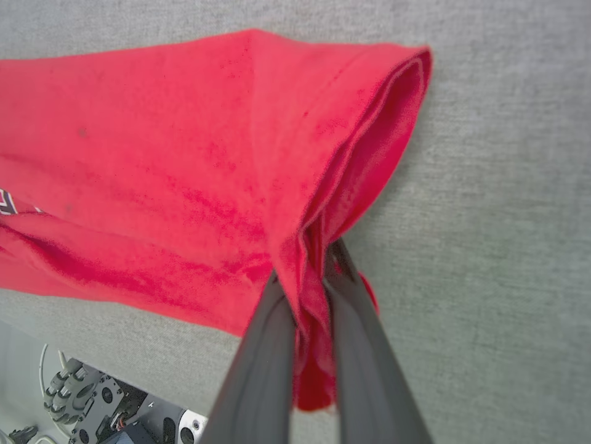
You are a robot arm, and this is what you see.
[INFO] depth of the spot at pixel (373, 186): 10.7 centimeters
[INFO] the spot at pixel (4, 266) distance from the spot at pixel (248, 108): 21.9 centimeters
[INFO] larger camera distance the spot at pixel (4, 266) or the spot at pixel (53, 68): The spot at pixel (4, 266)
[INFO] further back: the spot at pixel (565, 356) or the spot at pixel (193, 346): The spot at pixel (193, 346)
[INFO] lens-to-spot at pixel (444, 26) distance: 9.7 centimeters
